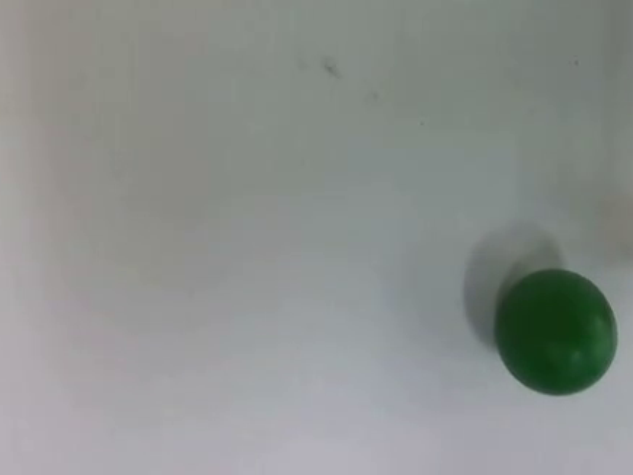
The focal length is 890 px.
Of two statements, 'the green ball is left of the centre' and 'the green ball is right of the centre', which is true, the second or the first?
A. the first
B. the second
B
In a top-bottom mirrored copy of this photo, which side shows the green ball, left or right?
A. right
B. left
A
